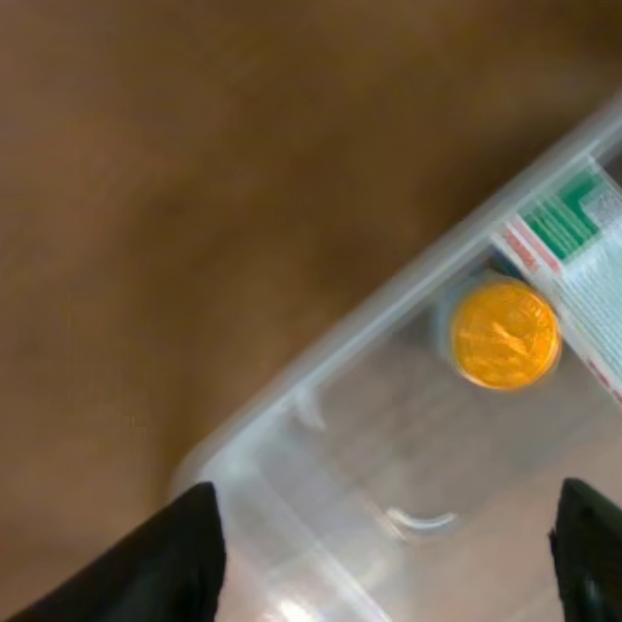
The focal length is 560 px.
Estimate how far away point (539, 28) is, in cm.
23.1
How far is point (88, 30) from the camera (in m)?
0.225
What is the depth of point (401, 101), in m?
0.234
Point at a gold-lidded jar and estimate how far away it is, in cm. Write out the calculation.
Location: (505, 337)
Edge pixels: (505, 279), (505, 389)
Size in pixels = 389 - 279 = 110 px
Real size ≈ 3.8 cm
Distance = focal length · real size / size in pixels = 560 · 3.8 / 110 = 19.3 cm
